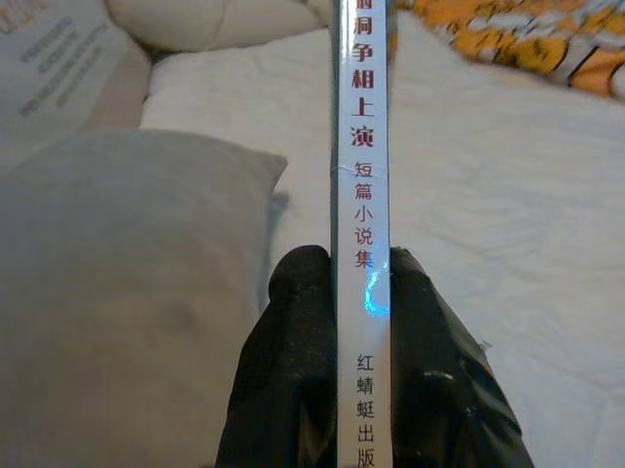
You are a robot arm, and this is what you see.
**Question:** As seen in the photo, which lies farther from the camera: pixel [169, 190] or pixel [244, 61]?
**Answer:** pixel [244, 61]

**Question:** Is it pixel [577, 163] or pixel [416, 135] that's closer to the camera?
**Answer:** pixel [577, 163]

**Question:** Give me the range from the camera to pixel [351, 401]. Measure in meters. Number only.
**Answer:** 0.071

